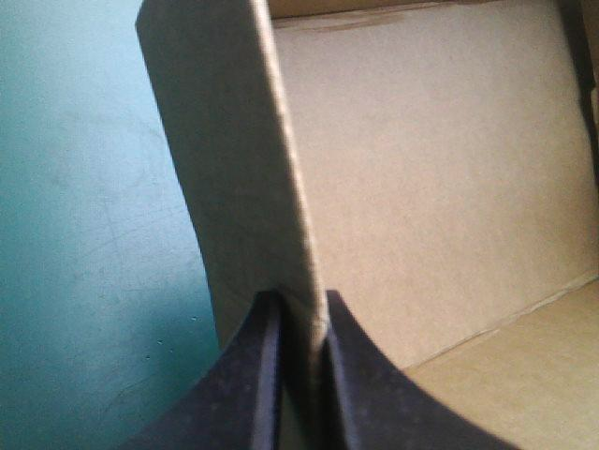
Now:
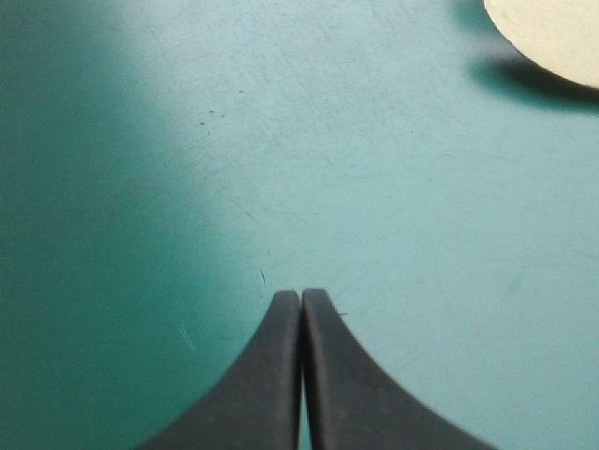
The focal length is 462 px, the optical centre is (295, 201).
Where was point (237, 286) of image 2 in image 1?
out of view
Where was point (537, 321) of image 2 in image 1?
out of view
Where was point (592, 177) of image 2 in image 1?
out of view
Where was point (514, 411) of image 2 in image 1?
out of view
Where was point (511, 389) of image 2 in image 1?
out of view
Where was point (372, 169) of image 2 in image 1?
out of view
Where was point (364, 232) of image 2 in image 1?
out of view
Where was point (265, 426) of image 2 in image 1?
on the gripper
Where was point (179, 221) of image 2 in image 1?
out of view
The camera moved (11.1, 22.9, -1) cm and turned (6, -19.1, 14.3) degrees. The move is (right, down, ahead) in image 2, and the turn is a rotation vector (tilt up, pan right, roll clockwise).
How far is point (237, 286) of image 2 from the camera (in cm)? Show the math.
Same point in image 1: out of view, so can't triangulate
Depth by eye ≈ 27.5 cm
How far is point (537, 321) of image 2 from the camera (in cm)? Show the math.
Same point in image 1: out of view, so can't triangulate
Depth by eye ≈ 25.1 cm
